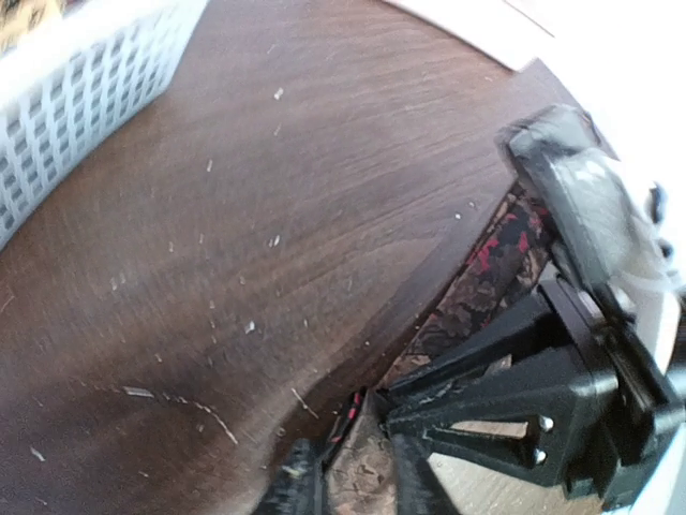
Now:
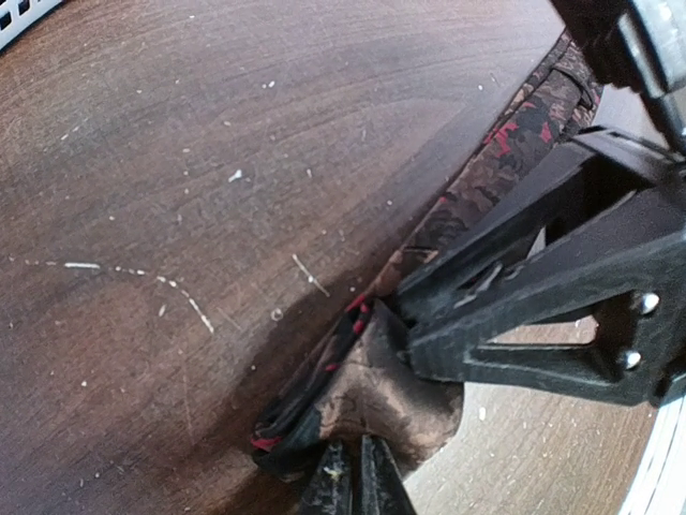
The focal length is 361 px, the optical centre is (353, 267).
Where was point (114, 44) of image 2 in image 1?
[146, 198]
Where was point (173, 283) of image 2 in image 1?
[208, 410]
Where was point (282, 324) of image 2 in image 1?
[284, 438]
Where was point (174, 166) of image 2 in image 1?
[204, 320]
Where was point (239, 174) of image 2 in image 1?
[253, 327]
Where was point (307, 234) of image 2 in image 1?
[303, 373]
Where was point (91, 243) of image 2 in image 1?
[145, 377]
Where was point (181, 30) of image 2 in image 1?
[201, 184]
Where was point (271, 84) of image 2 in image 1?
[276, 241]
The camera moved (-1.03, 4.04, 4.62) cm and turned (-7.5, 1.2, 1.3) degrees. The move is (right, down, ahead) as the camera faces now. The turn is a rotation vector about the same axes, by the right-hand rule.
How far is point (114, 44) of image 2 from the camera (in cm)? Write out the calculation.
In image 1: (146, 198)
Lens distortion: too large to triangulate
Estimated depth ≈ 11.2 cm
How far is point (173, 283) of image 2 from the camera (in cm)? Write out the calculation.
In image 1: (208, 410)
Lens distortion: too large to triangulate
Estimated depth ≈ 10.2 cm
